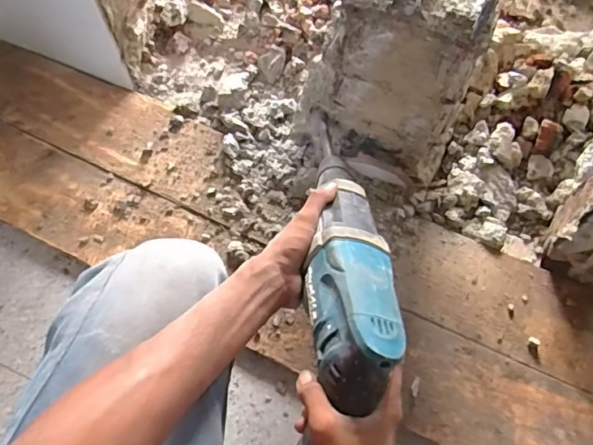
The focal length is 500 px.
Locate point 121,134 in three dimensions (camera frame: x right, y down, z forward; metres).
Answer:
(-0.300, -0.152, 0.864)

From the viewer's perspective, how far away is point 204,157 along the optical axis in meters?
0.842

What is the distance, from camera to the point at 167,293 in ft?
1.500

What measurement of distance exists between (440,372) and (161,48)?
2.501 feet

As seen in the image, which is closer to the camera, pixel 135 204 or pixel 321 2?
pixel 135 204

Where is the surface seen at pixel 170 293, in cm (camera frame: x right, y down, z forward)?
(-11.4, 6.5, 45.8)

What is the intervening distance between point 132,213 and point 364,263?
18.90 inches

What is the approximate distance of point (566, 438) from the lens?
2.073ft

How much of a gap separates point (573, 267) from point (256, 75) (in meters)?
0.622

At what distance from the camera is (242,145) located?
0.836 meters

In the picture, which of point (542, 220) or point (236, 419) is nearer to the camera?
point (236, 419)

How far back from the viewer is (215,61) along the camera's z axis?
37.52 inches

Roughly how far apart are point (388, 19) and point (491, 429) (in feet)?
1.745

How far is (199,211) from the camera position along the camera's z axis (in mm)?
795

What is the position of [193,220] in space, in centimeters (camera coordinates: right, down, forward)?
(-16.2, -0.4, 79.1)

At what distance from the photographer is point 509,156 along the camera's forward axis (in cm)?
80.4

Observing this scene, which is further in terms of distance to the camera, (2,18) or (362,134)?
(2,18)

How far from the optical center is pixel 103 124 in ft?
2.856

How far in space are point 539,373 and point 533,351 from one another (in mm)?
31

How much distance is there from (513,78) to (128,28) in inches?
25.75

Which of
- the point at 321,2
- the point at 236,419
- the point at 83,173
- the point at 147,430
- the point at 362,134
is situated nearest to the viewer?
the point at 147,430

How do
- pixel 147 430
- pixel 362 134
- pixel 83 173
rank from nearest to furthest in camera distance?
pixel 147 430, pixel 362 134, pixel 83 173

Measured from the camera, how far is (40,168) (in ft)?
2.739
